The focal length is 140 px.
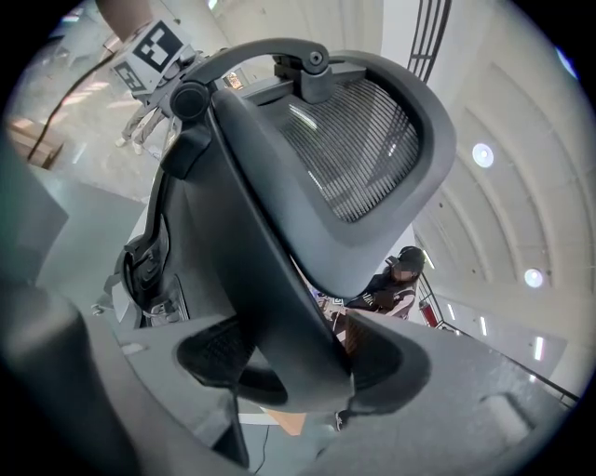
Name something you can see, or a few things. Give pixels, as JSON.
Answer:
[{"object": "mesh backrest", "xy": [354, 140]}]

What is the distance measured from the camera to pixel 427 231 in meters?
5.287
